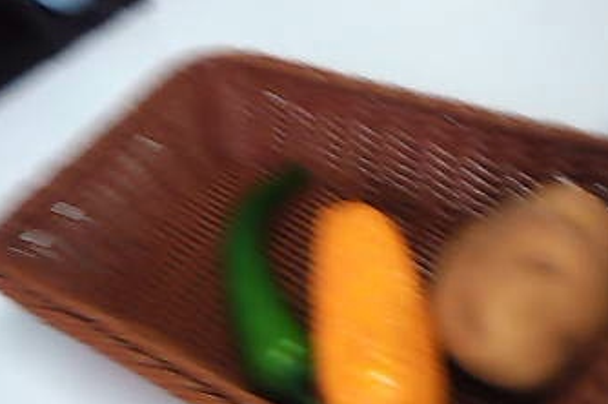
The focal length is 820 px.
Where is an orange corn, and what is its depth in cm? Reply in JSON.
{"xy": [383, 379], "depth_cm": 31.7}
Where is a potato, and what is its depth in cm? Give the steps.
Position in the image: (528, 279)
Edges: (455, 357), (605, 207)
Size in the image = sqrt((605 - 455)^2 + (357 - 207)^2) = 212 px
True size ≈ 8.5 cm
Distance from the camera = focal length * true size / size in the image = 820 * 8.5 / 212 = 32.9 cm
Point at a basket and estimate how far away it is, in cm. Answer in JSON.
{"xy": [106, 252], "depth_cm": 45.7}
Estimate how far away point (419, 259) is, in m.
0.406
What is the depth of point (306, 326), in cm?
38.0
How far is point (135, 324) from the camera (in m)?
0.428
